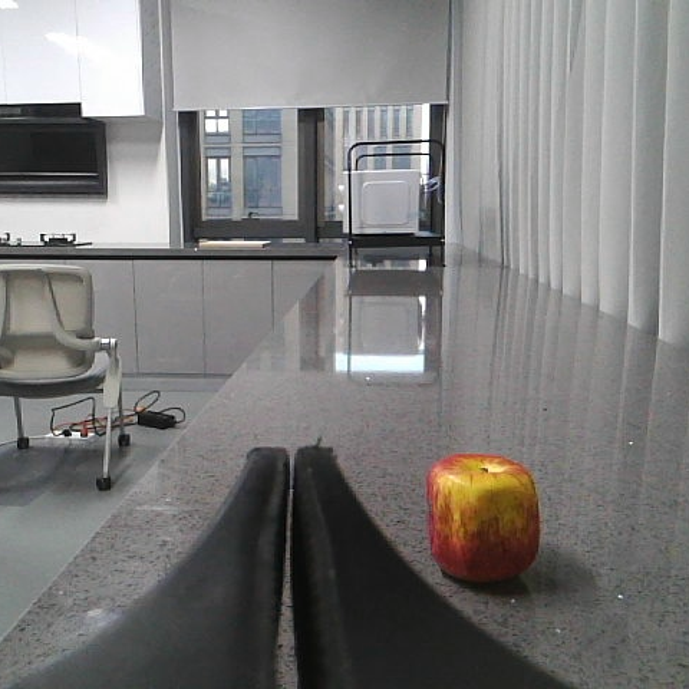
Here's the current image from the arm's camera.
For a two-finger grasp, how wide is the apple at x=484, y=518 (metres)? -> I'd put it at 0.062 m.
